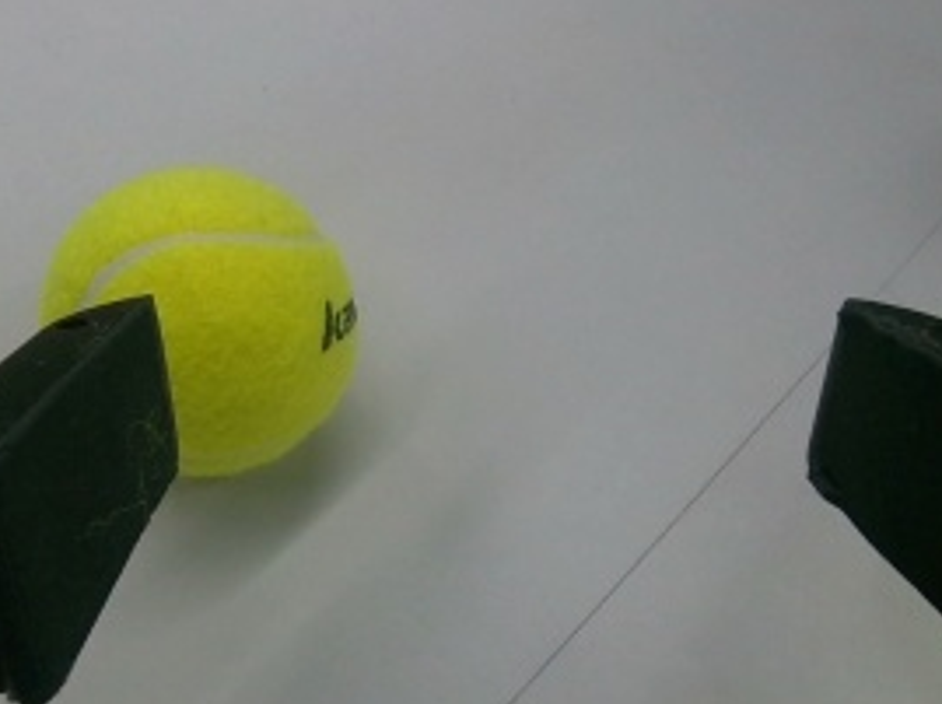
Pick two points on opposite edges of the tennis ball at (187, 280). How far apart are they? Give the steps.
Actual size: about 6.2 cm
Edges: (105, 192), (320, 423)
Apparent size = sqrt((320 - 105)^2 + (423 - 192)^2) = 316 px
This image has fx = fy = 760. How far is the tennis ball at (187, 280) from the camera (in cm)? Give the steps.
Depth = focal length * actual size / apparent size = 760 * 6.2 / 316 = 14.9 cm
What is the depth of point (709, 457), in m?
0.209
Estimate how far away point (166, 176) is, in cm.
15.1
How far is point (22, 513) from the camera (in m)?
0.068
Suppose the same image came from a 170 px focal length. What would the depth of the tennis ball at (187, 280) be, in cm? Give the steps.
Depth = focal length * actual size / apparent size = 170 * 6.2 / 316 = 3.3 cm
